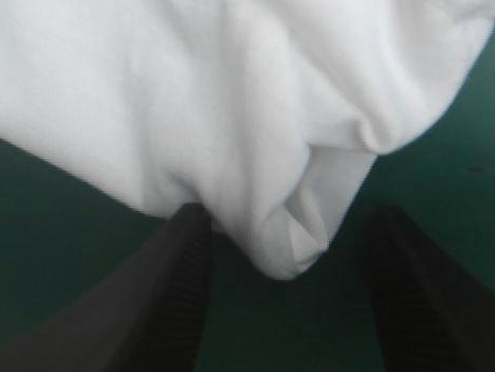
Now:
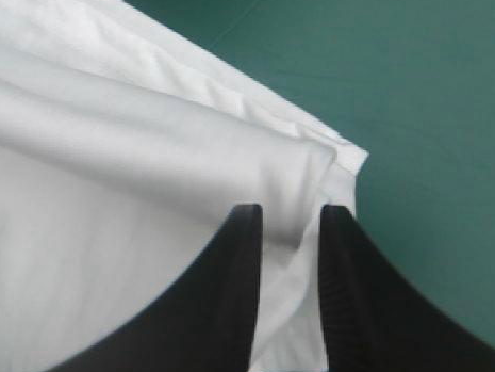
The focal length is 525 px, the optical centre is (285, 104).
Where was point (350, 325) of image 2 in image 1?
on the gripper
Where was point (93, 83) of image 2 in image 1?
out of view
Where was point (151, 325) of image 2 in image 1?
on the gripper
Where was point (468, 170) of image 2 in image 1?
out of view
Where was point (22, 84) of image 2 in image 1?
out of view
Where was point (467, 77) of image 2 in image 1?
out of view
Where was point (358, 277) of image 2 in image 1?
on the gripper
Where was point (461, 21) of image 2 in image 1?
out of view
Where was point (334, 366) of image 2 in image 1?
on the gripper
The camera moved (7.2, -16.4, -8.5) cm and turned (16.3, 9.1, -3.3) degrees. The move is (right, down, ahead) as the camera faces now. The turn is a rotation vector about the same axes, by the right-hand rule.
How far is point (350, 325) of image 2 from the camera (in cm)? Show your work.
In image 1: it moves with the camera, so can't triangulate
Estimated depth ≈ 8.0 cm
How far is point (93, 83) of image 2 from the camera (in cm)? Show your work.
In image 1: out of view, so can't triangulate
Estimated depth ≈ 22.3 cm
